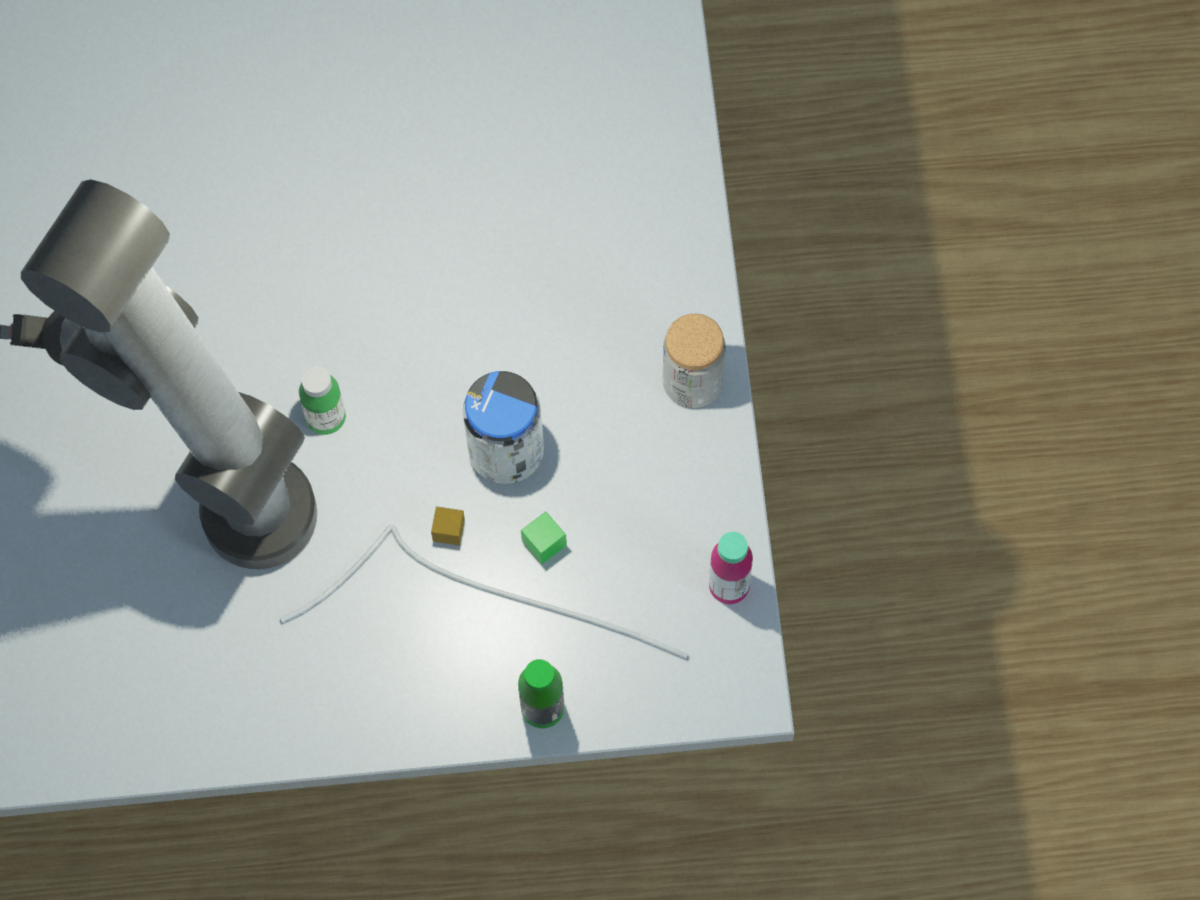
* **depth reading for the block at 543,537 (meters):** 3.0
* **dist the cube at 447,525 to the bottle at 321,401 (meters):** 0.2
* **depth to the cube at 447,525 (meters):** 3.0
* **camera range to the bottle at 321,401 (meters):** 3.0
* **front-most of point 559,471, point 98,224:** point 98,224
* **camera-to-point 453,885 distance (meters):** 3.7
* **the block at 543,537 to point 577,616 straight line (meters):** 0.1
